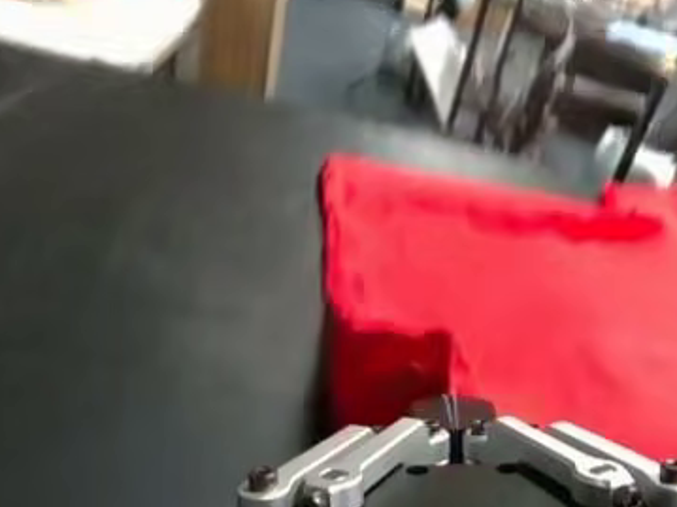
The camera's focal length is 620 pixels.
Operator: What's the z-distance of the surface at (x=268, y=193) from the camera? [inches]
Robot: About 20.3 in
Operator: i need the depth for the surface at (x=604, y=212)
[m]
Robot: About 0.594 m
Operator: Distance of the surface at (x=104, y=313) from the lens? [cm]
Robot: About 35.5 cm
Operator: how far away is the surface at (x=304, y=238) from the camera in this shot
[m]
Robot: About 0.468 m
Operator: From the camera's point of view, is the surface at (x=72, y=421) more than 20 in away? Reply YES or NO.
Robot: NO
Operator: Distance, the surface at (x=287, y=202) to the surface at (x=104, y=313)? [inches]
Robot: About 7.5 in
